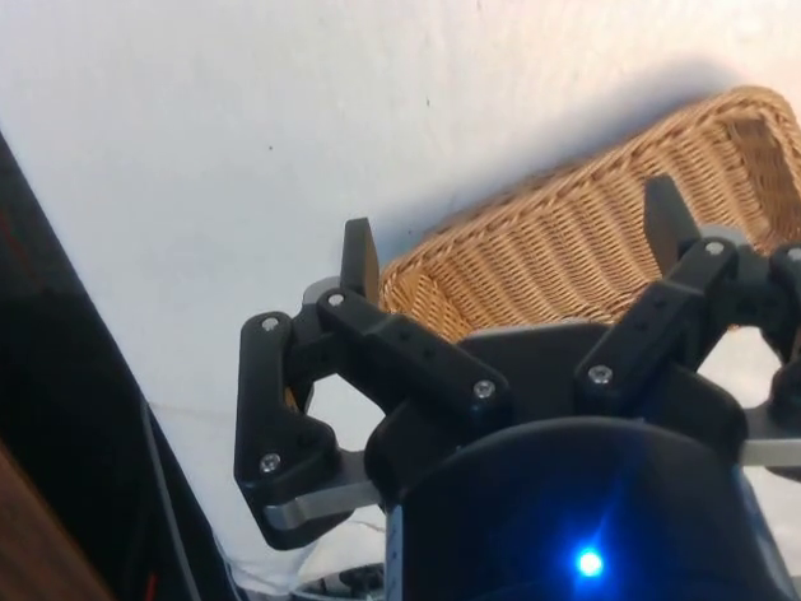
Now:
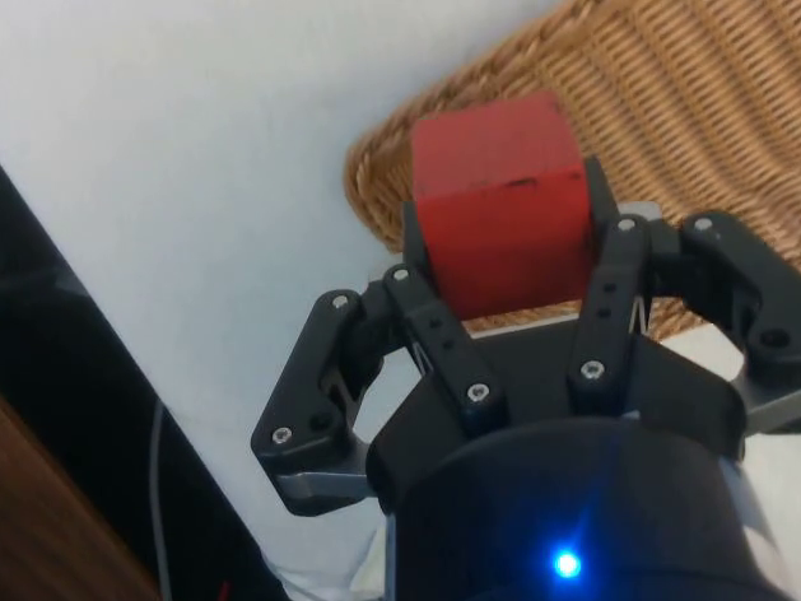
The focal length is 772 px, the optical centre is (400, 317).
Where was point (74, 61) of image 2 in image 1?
[155, 188]
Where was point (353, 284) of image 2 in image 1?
hidden
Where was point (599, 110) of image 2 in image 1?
[540, 242]
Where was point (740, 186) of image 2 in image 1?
[624, 290]
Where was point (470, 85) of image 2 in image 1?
[472, 239]
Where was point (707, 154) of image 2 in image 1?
[605, 271]
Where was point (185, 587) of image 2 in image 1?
[116, 582]
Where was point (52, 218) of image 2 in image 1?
[103, 293]
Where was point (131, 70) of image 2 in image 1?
[201, 196]
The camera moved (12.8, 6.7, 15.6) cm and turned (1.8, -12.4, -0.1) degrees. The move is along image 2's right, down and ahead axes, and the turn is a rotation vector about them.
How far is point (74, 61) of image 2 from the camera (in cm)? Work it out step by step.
In image 1: (155, 188)
Lens distortion: small
With the camera's turn undone = (155, 188) rotated by (-1.8, 12.4, 0.1) degrees = (331, 218)
Parallax in x = 331 − 74 = 257 px
Pixels from centre = 331 − 400 = -69 px
Depth = (focal length × move right − pixels from centre × move ahead) ÷ parallax = (772 × 12.8 − (-69) × 15.6) ÷ 257 = (9881.6 − (-1076.4)) ÷ 257 = 10958 ÷ 257 = 42.6 cm
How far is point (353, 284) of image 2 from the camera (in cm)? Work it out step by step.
In image 1: hidden, so can't triangulate
Depth ≈ 51.4 cm
